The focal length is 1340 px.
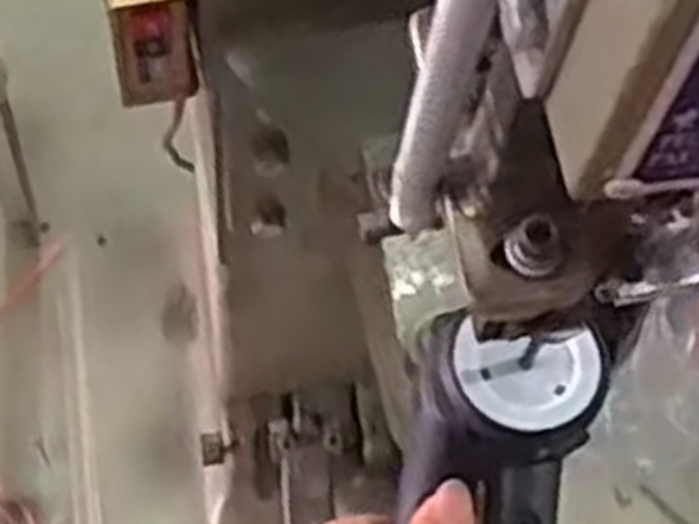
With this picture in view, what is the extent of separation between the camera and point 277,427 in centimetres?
123.9

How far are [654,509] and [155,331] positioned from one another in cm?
55.3

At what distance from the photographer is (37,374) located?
1485 mm

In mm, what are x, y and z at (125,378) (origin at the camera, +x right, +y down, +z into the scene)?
(-232, 120, 1375)

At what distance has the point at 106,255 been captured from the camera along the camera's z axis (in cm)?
145.8

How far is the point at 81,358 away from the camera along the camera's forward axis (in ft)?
4.55

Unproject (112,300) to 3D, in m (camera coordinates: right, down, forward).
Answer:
(-0.255, 0.041, 1.426)

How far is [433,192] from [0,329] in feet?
4.11

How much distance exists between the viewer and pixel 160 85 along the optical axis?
2.544ft

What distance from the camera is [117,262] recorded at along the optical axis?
4.766 ft

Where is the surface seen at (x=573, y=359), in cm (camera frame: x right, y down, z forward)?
(7.3, 3.2, 44.5)

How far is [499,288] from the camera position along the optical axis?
302mm

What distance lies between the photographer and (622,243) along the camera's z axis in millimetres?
359

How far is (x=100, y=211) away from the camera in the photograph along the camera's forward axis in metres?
1.60
